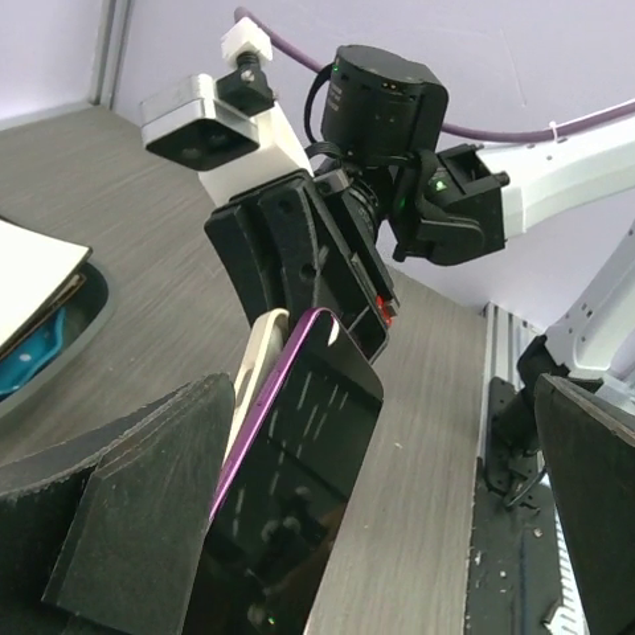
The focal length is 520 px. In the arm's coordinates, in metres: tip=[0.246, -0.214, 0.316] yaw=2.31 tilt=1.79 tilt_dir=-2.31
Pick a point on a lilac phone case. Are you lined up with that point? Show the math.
Lilac phone case: at (259, 406)
Where the gripper would land if lowered vertically: (295, 529)
Gap right in the picture: about -0.027 m
Gap up in the picture: about 0.030 m
Picture right, in the arm's axes = (cos(yaw), sin(yaw)) = (cos(2.31), sin(2.31)) = (-0.674, 0.739)
Picture up, in the arm's axes = (-sin(yaw), cos(yaw)) = (-0.739, -0.674)
Move = gap right * picture right + gap up * picture up = -0.027 * (-0.674, 0.739) + 0.030 * (-0.739, -0.674) = (-0.004, -0.040) m
New position = tip + move = (0.246, -0.214) + (-0.004, -0.040) = (0.242, -0.254) m
Length of the move = sqrt((-0.004)^2 + (-0.040)^2) = 0.040 m
Lined up (within 0.02 m)? 0.040 >= 0.02, so no
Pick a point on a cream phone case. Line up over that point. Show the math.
Cream phone case: at (269, 331)
Where the gripper would land if lowered vertically: (295, 529)
Gap right in the picture: about -0.032 m
Gap up in the picture: about 0.075 m
Picture right, in the arm's axes = (cos(yaw), sin(yaw)) = (cos(2.31), sin(2.31)) = (-0.674, 0.739)
Picture up, in the arm's axes = (-sin(yaw), cos(yaw)) = (-0.739, -0.674)
Move = gap right * picture right + gap up * picture up = -0.032 * (-0.674, 0.739) + 0.075 * (-0.739, -0.674) = (-0.034, -0.074) m
New position = tip + move = (0.246, -0.214) + (-0.034, -0.074) = (0.212, -0.288) m
Length of the move = sqrt((-0.034)^2 + (-0.074)^2) = 0.081 m
Lined up before moving (within 0.02 m)? 0.081 >= 0.02, so no
